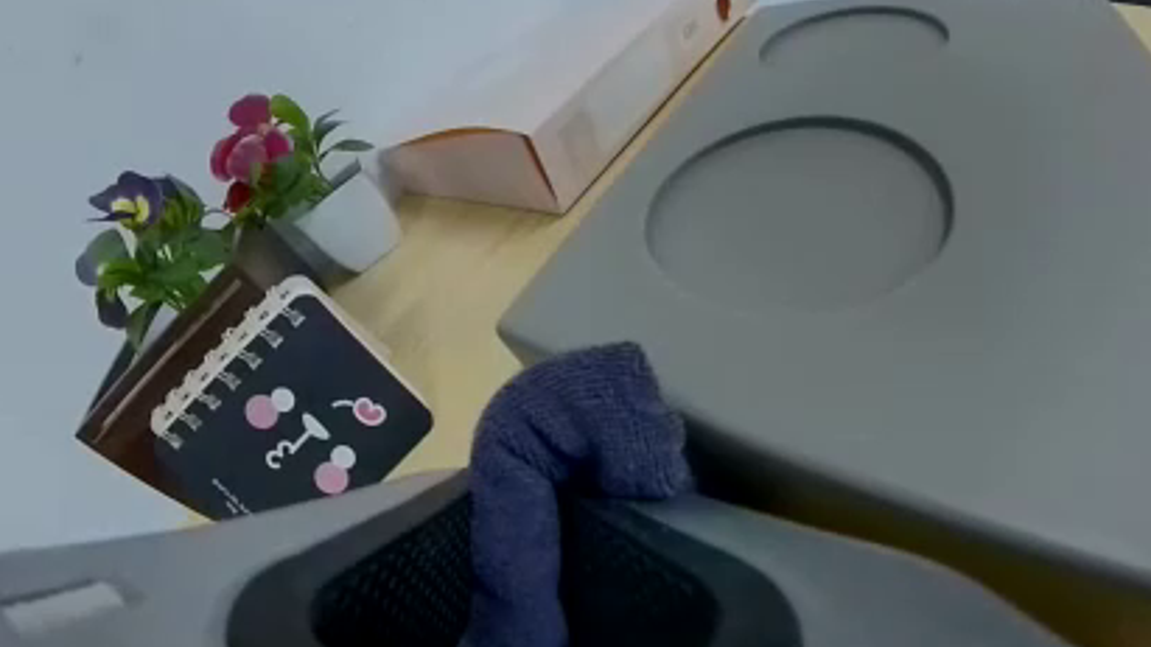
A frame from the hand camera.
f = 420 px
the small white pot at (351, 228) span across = 65 mm
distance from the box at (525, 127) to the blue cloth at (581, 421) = 157 mm
